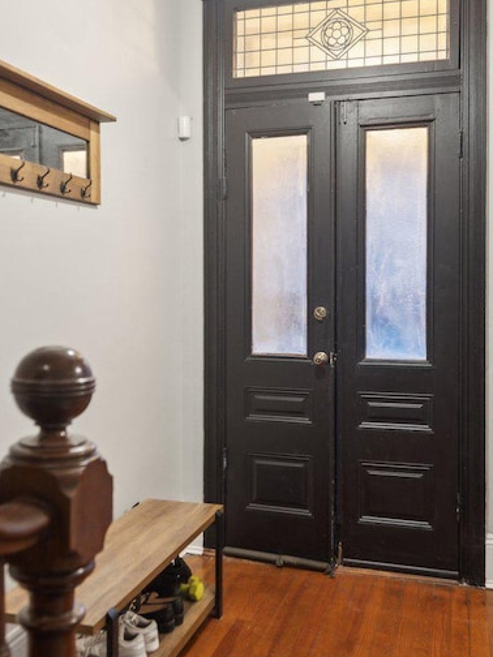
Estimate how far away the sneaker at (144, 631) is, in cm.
247.2
